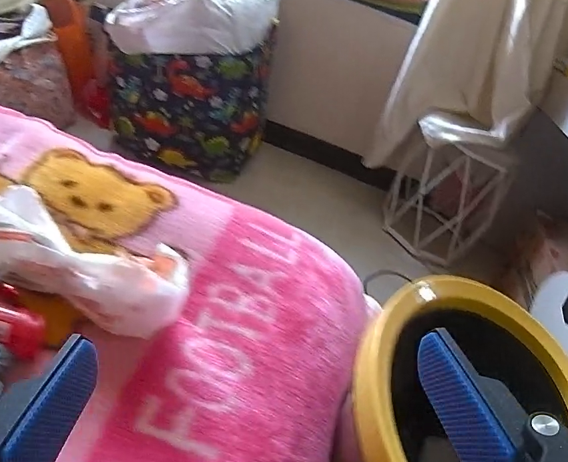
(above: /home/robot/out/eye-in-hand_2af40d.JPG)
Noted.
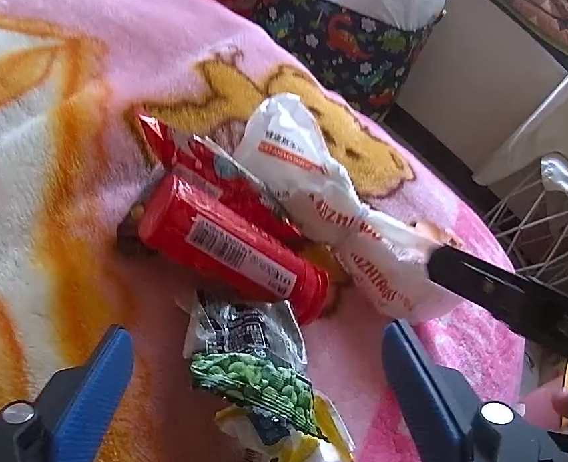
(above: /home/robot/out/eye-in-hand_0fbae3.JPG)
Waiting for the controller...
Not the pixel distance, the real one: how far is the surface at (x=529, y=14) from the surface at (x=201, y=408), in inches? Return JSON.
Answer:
{"result_in": 58.7}
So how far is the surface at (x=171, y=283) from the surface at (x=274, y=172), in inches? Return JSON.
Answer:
{"result_in": 3.3}
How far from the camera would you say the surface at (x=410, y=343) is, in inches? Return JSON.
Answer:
{"result_in": 4.0}
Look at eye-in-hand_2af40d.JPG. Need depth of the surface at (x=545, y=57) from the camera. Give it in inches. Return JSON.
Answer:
{"result_in": 39.7}
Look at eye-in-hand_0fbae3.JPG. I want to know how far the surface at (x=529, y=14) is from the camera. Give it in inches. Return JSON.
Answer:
{"result_in": 41.9}
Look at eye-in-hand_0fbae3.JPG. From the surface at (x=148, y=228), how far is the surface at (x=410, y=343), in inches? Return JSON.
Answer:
{"result_in": 4.3}
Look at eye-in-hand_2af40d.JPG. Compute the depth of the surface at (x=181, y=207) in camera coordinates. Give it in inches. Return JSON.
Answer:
{"result_in": 14.9}
